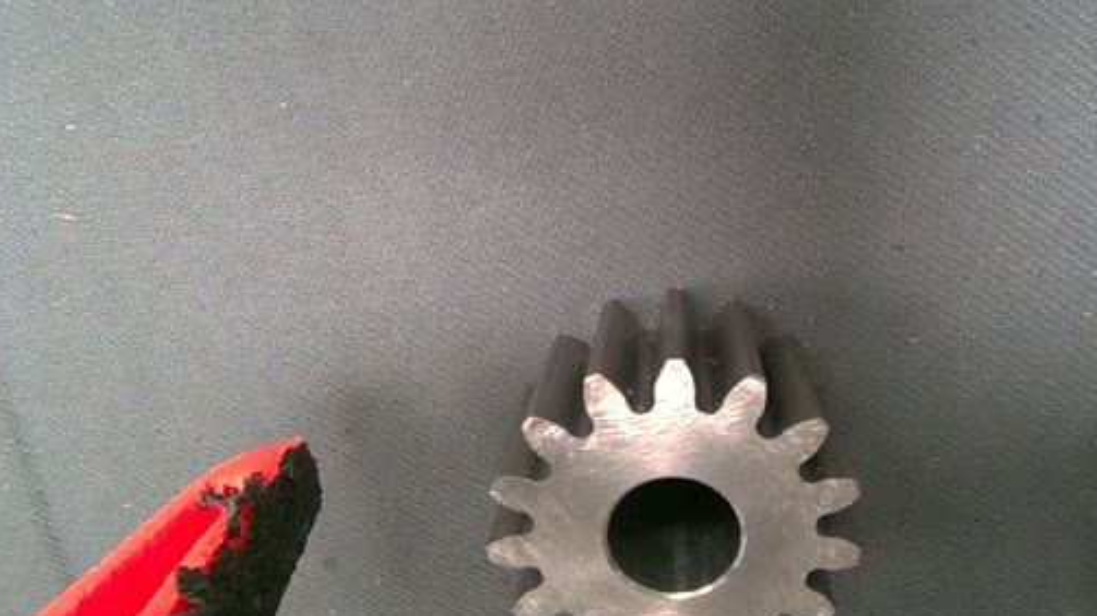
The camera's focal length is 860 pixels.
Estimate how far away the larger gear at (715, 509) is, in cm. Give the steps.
Real size: about 4.0 cm
Edge pixels: (524, 427), (851, 567)
Apparent size = sqrt((851 - 524)^2 + (567 - 427)^2) = 356 px
Depth = focal length * real size / apparent size = 860 * 4.0 / 356 = 9.7 cm
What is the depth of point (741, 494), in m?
0.094
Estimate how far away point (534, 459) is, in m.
0.097
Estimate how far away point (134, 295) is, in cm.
11.3
